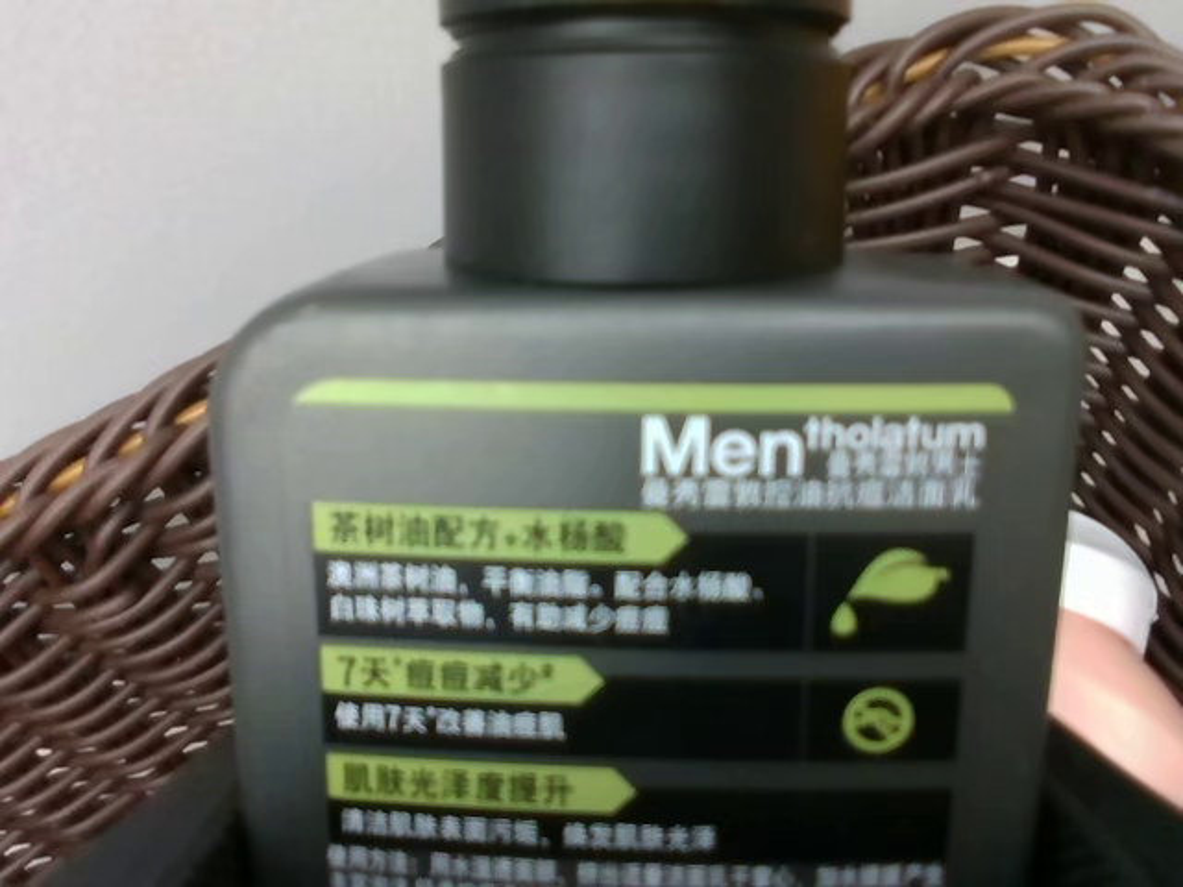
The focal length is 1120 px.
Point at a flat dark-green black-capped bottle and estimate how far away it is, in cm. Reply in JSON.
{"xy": [638, 557], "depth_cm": 7.4}
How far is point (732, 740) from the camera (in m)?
0.077
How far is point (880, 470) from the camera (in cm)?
7.2
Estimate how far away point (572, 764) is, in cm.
7.8
